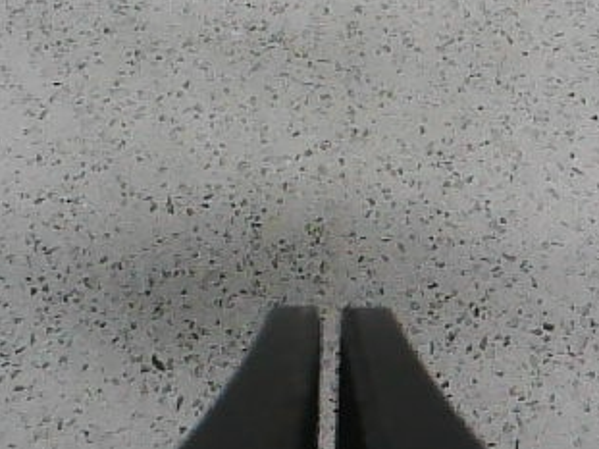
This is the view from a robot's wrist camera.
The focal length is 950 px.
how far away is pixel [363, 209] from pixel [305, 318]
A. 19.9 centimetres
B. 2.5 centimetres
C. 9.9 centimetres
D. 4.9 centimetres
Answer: A
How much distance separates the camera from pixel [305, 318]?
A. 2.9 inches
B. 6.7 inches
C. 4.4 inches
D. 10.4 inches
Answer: C
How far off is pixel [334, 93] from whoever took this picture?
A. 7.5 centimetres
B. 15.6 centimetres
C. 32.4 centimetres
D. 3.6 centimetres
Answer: C
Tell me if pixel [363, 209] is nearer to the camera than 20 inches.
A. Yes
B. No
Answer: A
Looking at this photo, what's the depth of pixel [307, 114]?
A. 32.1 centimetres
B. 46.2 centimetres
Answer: A
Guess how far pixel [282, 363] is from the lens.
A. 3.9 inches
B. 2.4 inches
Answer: A
